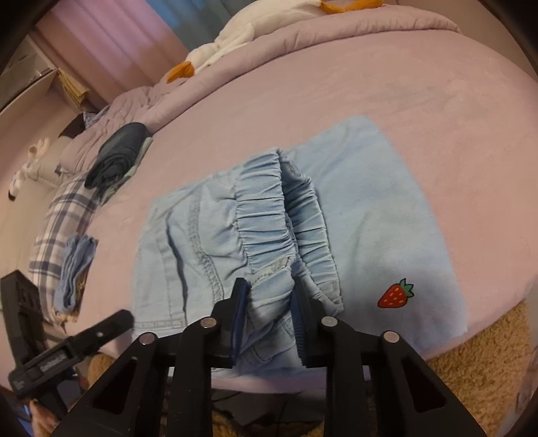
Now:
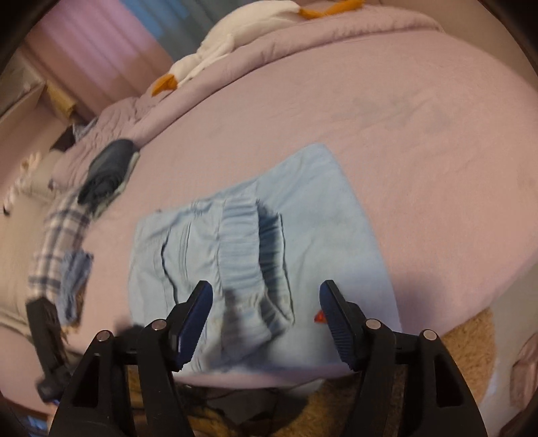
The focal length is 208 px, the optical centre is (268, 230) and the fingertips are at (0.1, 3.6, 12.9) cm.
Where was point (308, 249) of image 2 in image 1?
[364, 223]
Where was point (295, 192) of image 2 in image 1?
[343, 161]
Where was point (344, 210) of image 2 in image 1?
[398, 183]
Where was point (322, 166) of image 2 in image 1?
[371, 136]
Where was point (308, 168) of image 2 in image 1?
[356, 136]
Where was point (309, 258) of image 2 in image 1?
[365, 234]
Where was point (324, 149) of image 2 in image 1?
[370, 121]
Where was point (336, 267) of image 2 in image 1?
[400, 243]
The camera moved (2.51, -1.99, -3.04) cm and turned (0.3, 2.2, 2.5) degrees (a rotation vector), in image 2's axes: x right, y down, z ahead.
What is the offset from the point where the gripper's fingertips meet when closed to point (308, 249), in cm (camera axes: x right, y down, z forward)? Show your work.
In image 1: (364, 223)
Lens distortion: too large to triangulate
Estimated depth ≈ 15.7 cm
Right of the camera = (x - centre x) × depth / focal length = (308 - 268) × 15.7 / 208 = 3.0 cm
Down from the camera = (y - centre y) × depth / focal length = (249 - 230) × 15.7 / 208 = 1.4 cm
Offset = (right, down, depth) - fingertips = (3.0, 1.4, 15.7) - (0.1, 3.6, 12.9) = (2.9, -2.2, 2.8) cm
Would closing now pinch that exact spot? no
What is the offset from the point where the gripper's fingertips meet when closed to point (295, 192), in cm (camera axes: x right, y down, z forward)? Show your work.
In image 1: (343, 161)
Lens distortion: too large to triangulate
Estimated depth ≈ 18.1 cm
Right of the camera = (x - centre x) × depth / focal length = (295 - 268) × 18.1 / 208 = 2.3 cm
Down from the camera = (y - centre y) × depth / focal length = (192 - 230) × 18.1 / 208 = -3.3 cm
Offset = (right, down, depth) - fingertips = (2.3, -3.3, 18.1) - (0.1, 3.6, 12.9) = (2.2, -6.9, 5.2) cm
Would closing now pinch that exact spot? no
